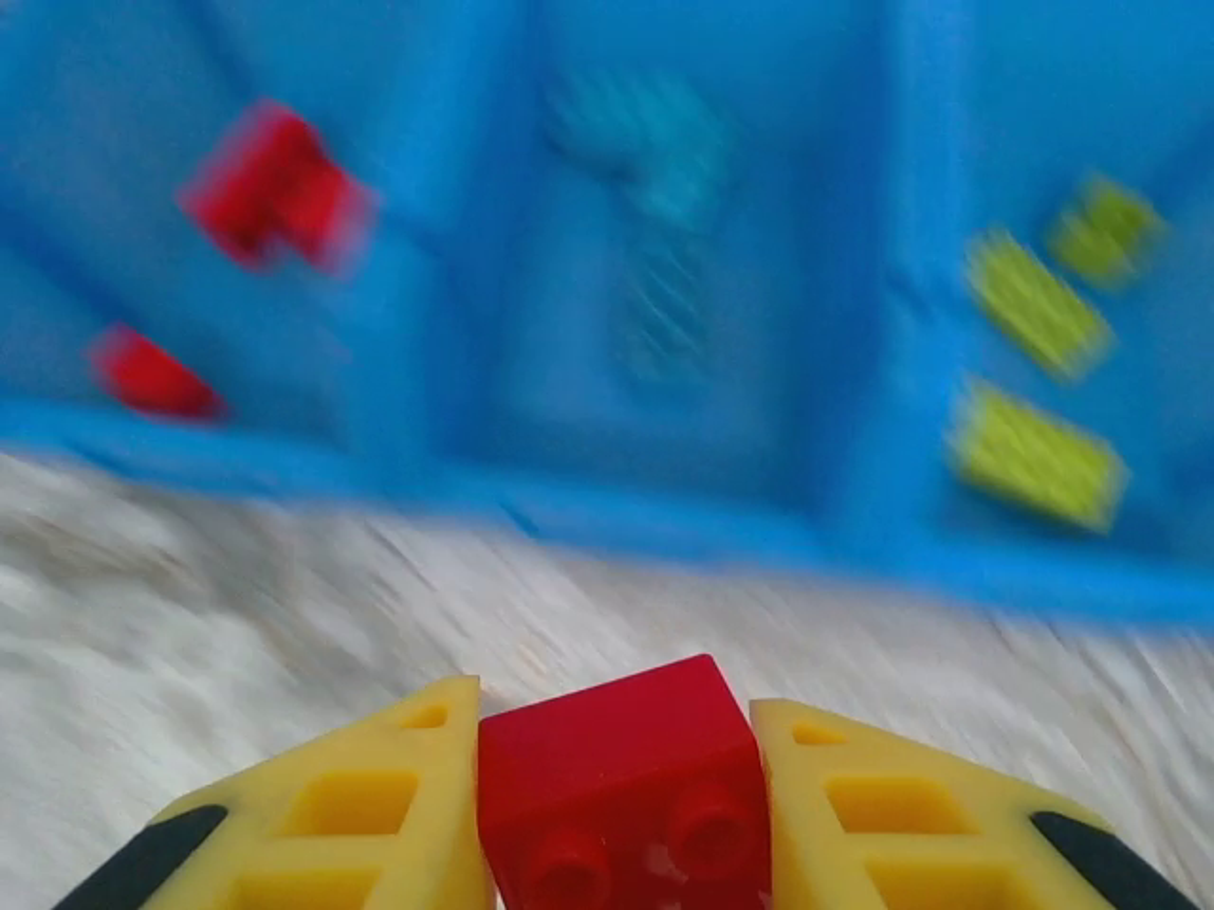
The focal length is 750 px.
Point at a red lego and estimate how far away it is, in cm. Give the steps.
Location: (621, 791)
Edge pixels: (478, 782), (763, 782)
Size in the image = 763 − 478 = 285 px
True size ≈ 2.7 cm
Depth = focal length × true size / size in the image = 750 × 2.7 / 285 = 7.1 cm
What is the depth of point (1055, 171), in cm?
35.2
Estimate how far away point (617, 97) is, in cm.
33.4
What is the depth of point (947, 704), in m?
0.274
